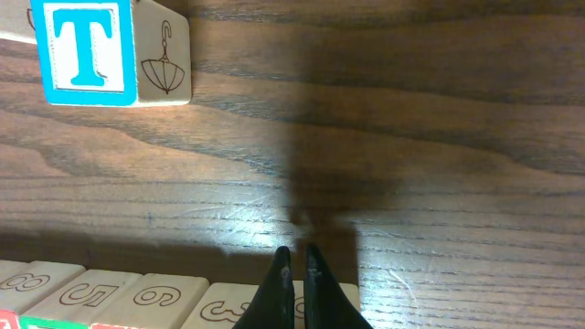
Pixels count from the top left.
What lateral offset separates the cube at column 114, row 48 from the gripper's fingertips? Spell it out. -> Left by forty-six millimetres.
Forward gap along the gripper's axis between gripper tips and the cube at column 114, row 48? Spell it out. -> Eleven millimetres.
